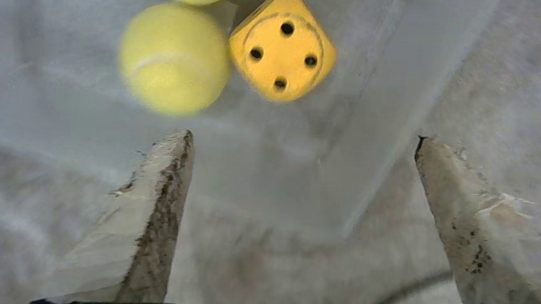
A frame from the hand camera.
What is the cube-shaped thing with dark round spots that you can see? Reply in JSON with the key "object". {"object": "die"}
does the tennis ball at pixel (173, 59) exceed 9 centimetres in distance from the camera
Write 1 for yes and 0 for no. 1
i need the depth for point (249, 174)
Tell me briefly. Roughly 29.7 centimetres from the viewpoint.
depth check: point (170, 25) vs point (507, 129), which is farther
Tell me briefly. My answer is point (507, 129).
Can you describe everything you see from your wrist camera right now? Two worn, pale gripper fingers reach in from the lower left and lower right, with nothing held between them. Ahead of them, near the top, are a fuzzy yellow ball and an orange-yellow cube with dark dots, with another bit of yellow cut off at the edge. A translucent, straight-edged item lies over a blurry grey surface.
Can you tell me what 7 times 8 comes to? 56
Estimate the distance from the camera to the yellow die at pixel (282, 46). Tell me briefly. It's roughly 19.1 centimetres from the lens.
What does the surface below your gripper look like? Mottled grey, partly under something translucent
